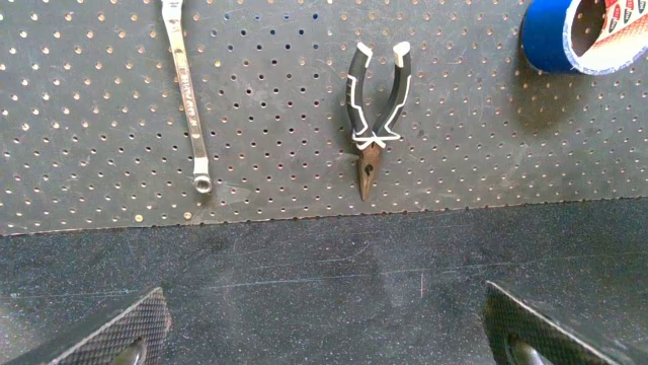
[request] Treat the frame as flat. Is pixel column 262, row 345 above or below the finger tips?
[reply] Pixel column 262, row 345 appears below the finger tips in the frame.
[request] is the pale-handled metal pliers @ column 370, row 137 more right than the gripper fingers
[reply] Yes.
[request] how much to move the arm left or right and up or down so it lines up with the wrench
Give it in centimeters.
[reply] The offset is 13.1 cm to the left and 7.6 cm up.
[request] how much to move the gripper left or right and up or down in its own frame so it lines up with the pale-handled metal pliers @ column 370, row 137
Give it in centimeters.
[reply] The sideways and vertical offset from the gripper's axis to the pale-handled metal pliers @ column 370, row 137 is 3.6 cm to the right and 2.7 cm down.
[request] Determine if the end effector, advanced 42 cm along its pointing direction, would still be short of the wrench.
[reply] No.
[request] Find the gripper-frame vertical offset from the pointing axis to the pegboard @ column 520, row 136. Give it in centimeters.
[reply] For the arm to point straight at the pegboard @ column 520, row 136, its up/down shift in the end effector's frame is 4.1 cm down.
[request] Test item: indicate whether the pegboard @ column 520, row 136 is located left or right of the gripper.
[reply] Confirmed: right.
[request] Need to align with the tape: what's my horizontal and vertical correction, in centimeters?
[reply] You'd go 23.8 cm to the right and 6.2 cm up.
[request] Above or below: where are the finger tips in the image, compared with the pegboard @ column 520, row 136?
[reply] The finger tips appear below the pegboard @ column 520, row 136 in the image.
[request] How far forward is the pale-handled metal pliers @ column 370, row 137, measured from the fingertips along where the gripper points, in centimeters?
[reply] I'd say 23.5 cm.
